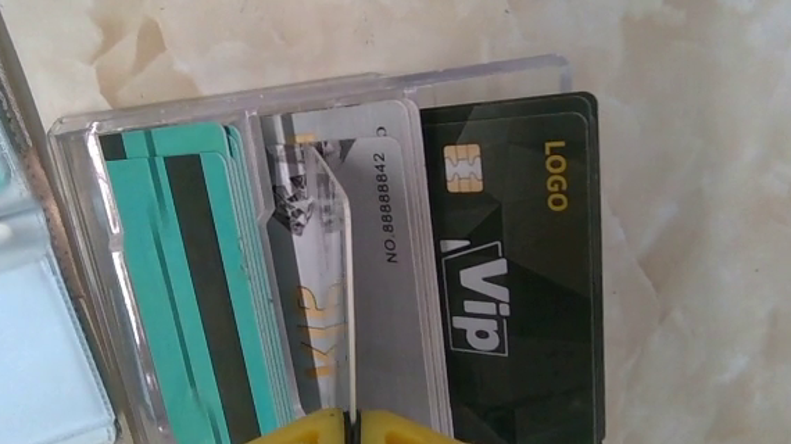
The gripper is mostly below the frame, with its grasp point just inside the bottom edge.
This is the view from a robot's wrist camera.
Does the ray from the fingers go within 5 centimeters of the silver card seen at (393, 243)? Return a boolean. True
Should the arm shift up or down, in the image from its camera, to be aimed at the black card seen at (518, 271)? Up.
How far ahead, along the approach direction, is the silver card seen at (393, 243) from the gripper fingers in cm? 3.9 centimeters.
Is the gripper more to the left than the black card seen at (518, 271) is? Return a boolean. True
